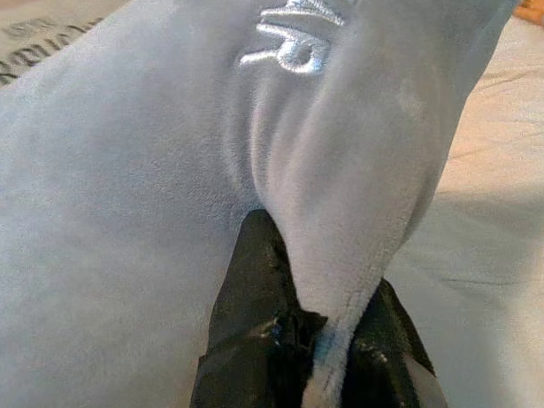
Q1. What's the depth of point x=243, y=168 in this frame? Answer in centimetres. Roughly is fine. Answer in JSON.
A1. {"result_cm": 9}

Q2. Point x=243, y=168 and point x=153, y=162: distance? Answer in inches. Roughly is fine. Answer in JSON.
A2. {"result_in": 1}

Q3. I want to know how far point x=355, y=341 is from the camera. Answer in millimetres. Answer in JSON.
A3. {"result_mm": 60}

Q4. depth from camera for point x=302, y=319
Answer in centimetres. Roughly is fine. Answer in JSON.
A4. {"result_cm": 6}

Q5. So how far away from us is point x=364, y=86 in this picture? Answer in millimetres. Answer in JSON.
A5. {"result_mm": 79}

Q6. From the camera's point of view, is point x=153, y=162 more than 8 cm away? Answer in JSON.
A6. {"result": true}

